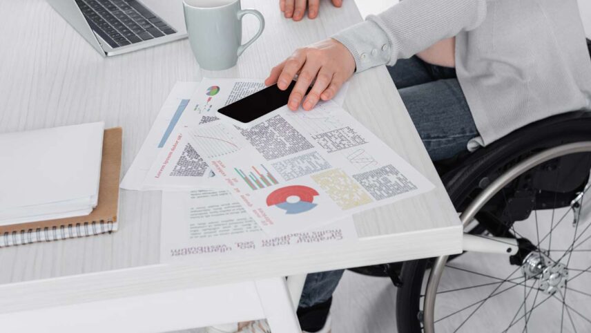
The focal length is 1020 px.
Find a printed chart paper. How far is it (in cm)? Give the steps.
Pixel: (305, 168)
Edge pixels: (195, 148), (431, 182)
Size in pixels = sqrt((431 - 195)^2 + (182 - 148)^2) = 238 px
Real size: about 26.5 cm
Depth = focal length * real size / size in pixels = 1020 * 26.5 / 238 = 113.6 cm
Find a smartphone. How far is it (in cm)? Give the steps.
Pixel: (256, 106)
Edge pixels: (221, 118), (311, 87)
Size in pixels = sqrt((311 - 221)^2 + (118 - 87)^2) = 95 px
Real size: about 11.4 cm
Depth = focal length * real size / size in pixels = 1020 * 11.4 / 95 = 122.4 cm
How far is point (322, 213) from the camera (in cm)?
106.9
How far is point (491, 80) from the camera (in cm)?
149.3
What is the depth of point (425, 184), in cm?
110.3
